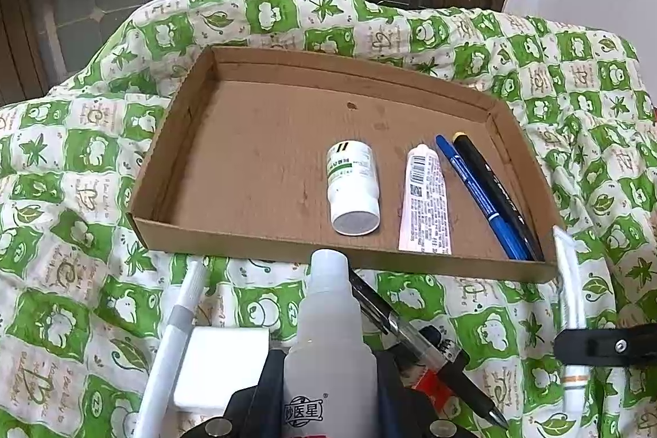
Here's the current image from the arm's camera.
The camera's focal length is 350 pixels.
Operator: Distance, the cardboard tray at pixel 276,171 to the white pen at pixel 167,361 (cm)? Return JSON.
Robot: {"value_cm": 15.2}
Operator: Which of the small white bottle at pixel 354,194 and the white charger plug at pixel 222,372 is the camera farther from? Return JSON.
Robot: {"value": "small white bottle"}
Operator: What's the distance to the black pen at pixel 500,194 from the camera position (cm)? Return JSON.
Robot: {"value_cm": 26.2}
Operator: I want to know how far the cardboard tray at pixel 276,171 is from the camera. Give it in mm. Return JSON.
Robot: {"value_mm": 247}
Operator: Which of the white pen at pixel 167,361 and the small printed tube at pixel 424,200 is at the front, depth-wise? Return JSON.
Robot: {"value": "white pen"}
